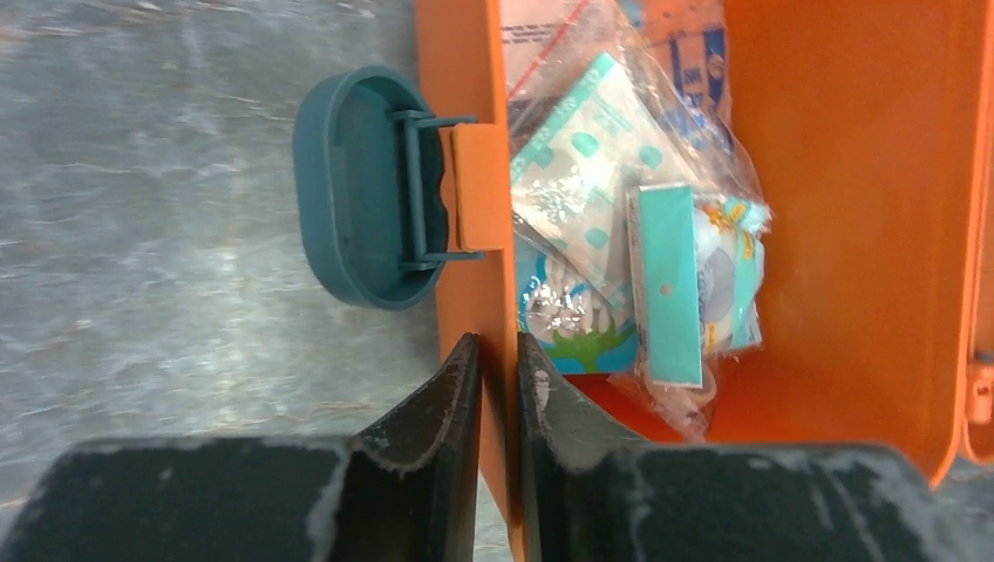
Are the gripper and the lid seen at 367,139 aligned to within 50 mm? Reply YES or NO.
NO
